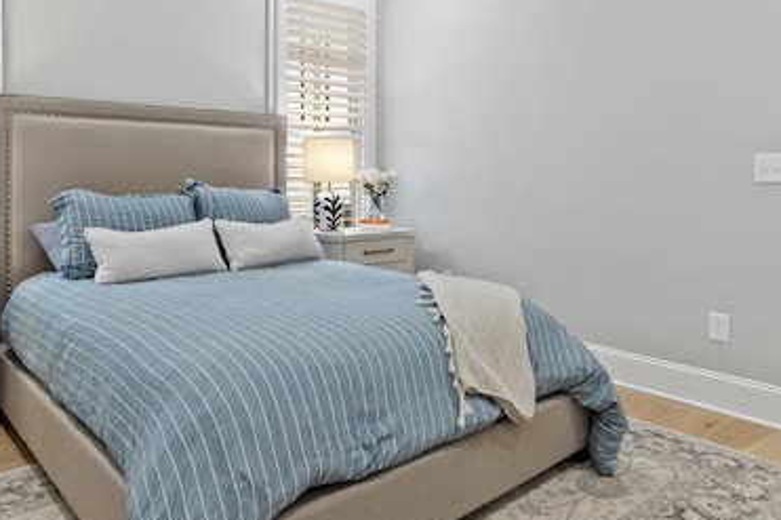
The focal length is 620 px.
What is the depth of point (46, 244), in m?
2.90
